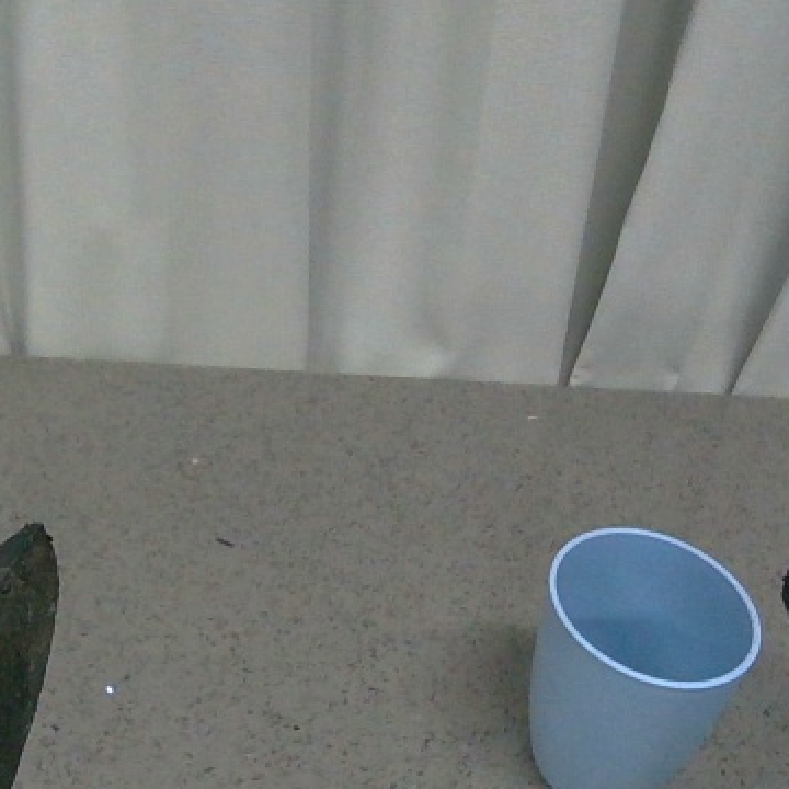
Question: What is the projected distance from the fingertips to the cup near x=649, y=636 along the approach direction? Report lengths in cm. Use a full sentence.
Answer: The cup near x=649, y=636 lies ahead of the gripper tips, along the gripper axis, by 19.7 centimeters.

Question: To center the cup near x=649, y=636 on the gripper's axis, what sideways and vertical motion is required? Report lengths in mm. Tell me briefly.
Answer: Move 127 millimeters to the right and 212 millimeters down.

